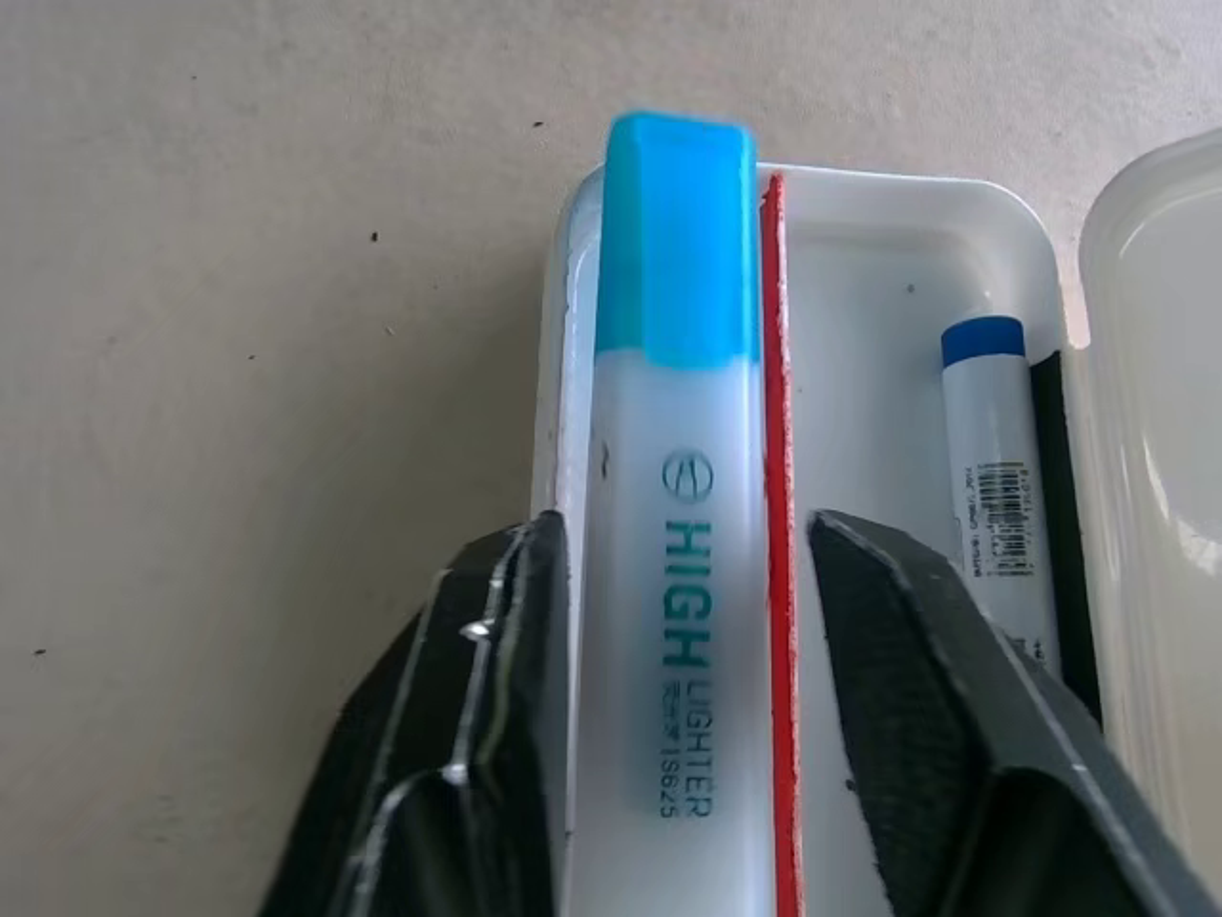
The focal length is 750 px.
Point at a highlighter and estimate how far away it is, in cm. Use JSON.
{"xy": [667, 344], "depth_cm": 10.2}
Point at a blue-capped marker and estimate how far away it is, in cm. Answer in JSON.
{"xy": [995, 476], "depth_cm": 12.5}
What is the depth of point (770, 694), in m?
0.098
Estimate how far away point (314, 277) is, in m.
0.139
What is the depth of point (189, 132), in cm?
14.4
